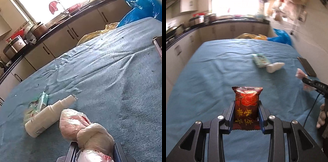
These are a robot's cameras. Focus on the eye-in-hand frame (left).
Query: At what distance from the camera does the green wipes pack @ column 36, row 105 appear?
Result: 27.1 cm
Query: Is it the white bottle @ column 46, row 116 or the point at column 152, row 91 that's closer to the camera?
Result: the point at column 152, row 91
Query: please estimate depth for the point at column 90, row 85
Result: 25.0 cm
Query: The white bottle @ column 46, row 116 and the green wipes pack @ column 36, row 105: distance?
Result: 7.0 cm
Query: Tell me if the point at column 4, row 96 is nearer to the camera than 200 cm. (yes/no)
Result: yes
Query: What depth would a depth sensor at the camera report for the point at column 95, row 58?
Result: 32.7 cm
